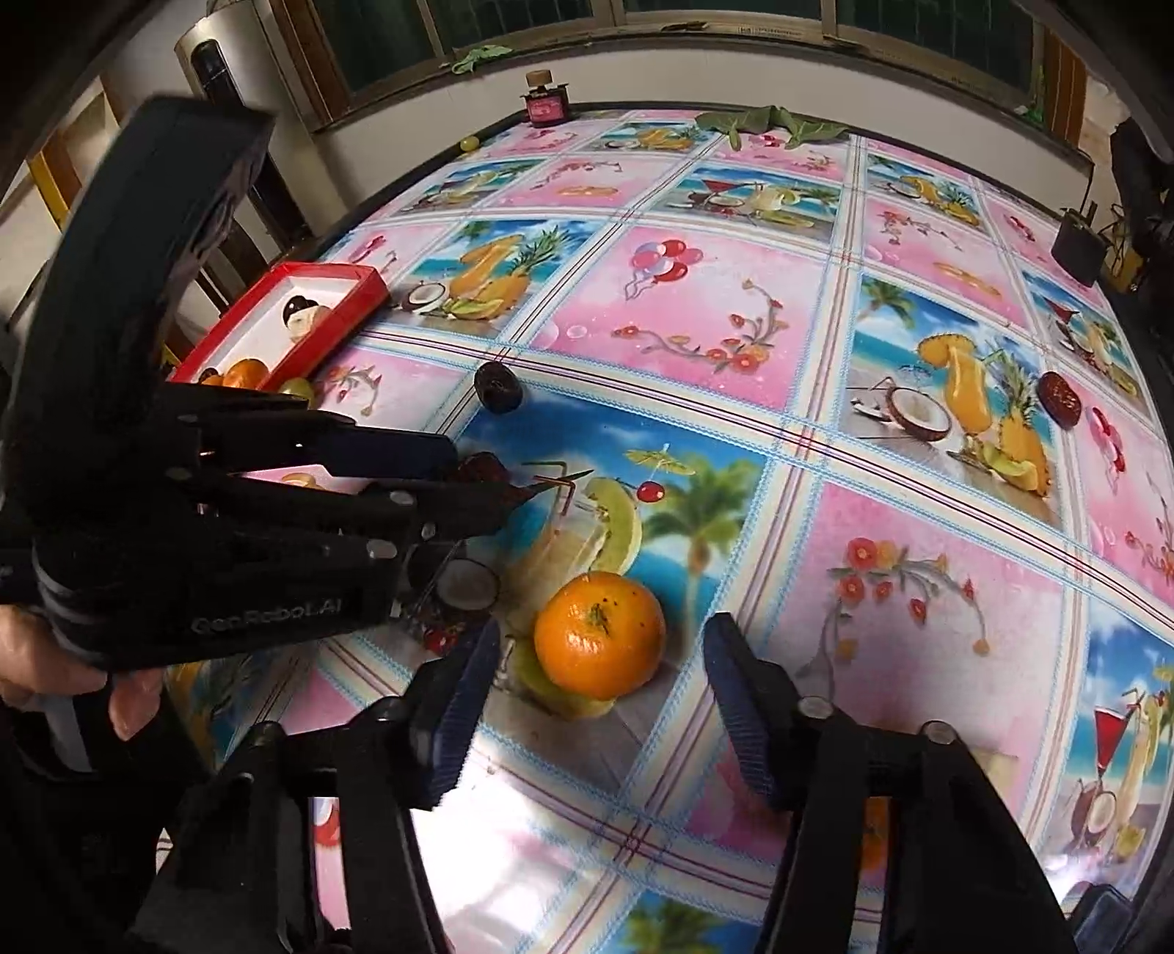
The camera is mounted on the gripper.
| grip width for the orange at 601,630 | 0.035 m |
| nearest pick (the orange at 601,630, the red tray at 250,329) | The orange |
